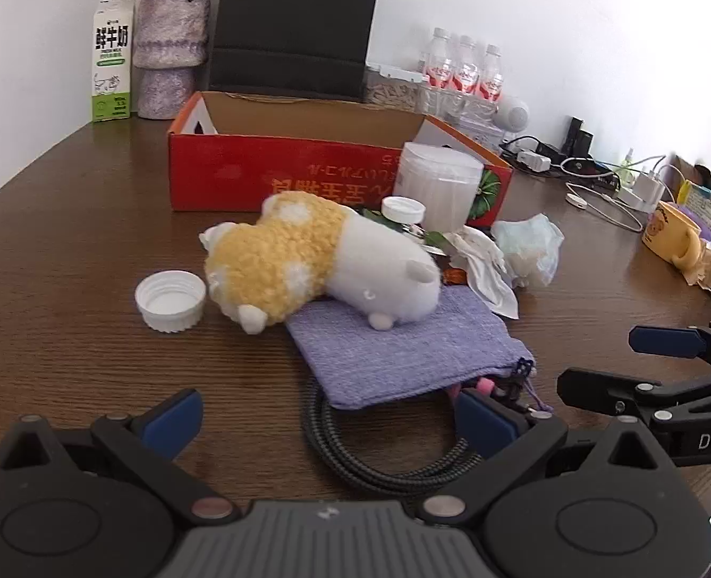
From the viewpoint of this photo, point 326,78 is 0.60 metres away.
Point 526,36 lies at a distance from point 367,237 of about 0.80 metres.
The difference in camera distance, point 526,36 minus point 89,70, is 0.13 metres.
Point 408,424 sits 0.19 metres from the camera.
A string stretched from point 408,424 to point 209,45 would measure 0.68 metres.
